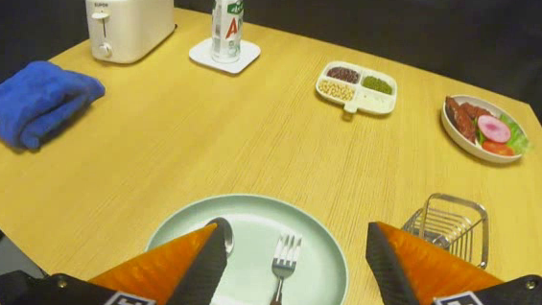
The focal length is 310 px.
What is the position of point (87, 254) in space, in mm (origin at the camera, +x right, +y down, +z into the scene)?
(-214, 145, 306)

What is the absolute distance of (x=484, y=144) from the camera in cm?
45.7

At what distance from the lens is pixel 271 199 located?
367 millimetres

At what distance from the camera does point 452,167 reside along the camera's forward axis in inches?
17.25

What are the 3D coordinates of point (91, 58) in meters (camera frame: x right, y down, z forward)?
(-0.434, -0.232, 0.630)

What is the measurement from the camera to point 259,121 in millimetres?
506

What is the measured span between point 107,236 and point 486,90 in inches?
32.98

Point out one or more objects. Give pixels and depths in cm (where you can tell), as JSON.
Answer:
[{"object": "pale green plate", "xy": [317, 286], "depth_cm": 30.2}, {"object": "divided snack tray", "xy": [358, 89], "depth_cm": 57.5}, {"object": "wire cutlery holder", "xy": [450, 225]}, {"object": "folded blue towel", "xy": [38, 104], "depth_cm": 36.7}, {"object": "spoon", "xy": [229, 246]}, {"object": "fork", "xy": [273, 299], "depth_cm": 28.9}]

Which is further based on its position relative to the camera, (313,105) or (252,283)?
(313,105)

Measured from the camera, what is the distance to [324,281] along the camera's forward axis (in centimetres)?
30.4

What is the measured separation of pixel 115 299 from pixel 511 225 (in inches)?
18.90

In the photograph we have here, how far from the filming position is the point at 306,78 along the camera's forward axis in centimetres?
60.3

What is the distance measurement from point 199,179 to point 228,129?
0.115m

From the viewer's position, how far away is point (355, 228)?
14.45 inches

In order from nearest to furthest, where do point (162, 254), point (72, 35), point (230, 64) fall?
point (162, 254), point (230, 64), point (72, 35)

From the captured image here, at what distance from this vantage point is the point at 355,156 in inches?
17.99

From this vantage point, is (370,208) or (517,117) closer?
(370,208)

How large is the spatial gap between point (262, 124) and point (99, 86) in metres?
0.311
